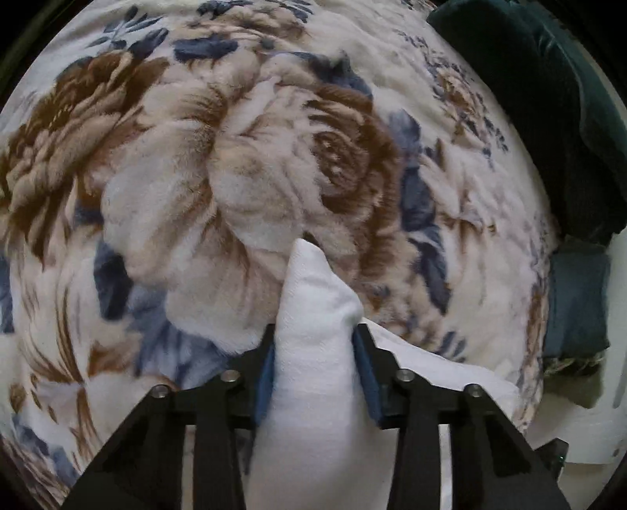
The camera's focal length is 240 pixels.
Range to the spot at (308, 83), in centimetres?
About 15.3 centimetres from the camera.

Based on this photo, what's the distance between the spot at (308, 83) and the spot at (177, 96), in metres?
They're about 0.102 metres apart.

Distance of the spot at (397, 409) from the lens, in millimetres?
It's about 69 millimetres away.

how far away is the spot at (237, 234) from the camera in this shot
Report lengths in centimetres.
13.4 centimetres from the camera.

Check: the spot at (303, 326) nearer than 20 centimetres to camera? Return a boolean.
True

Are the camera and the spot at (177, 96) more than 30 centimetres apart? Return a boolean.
False

